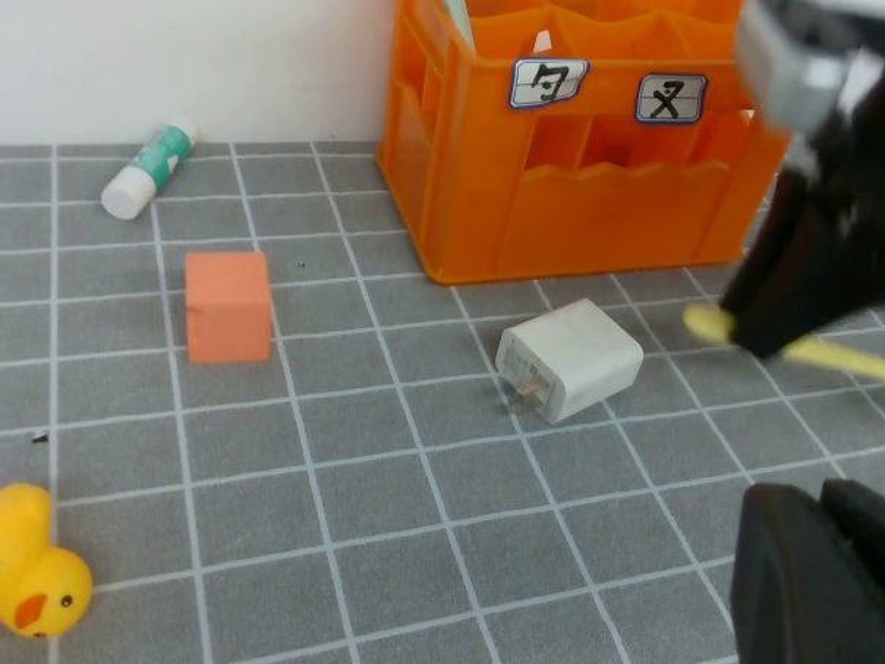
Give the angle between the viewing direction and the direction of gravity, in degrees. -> about 49 deg
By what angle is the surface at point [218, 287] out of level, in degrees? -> about 2 deg
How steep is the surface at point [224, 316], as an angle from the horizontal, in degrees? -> about 90 deg
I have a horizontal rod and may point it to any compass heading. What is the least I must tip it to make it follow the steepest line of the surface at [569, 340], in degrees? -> about 2 deg
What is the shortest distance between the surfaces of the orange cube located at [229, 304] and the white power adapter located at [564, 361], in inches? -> about 4 inches
